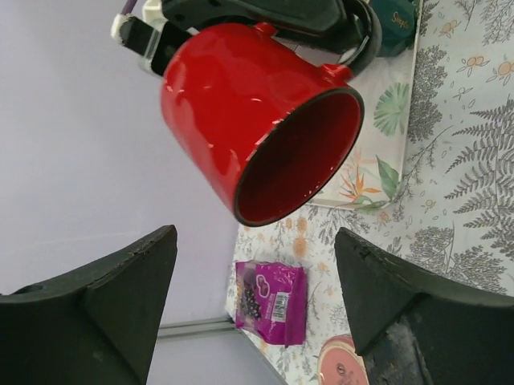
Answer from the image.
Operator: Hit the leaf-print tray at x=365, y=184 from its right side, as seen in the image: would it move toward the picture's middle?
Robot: yes
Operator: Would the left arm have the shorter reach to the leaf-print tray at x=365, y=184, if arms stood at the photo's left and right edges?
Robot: no
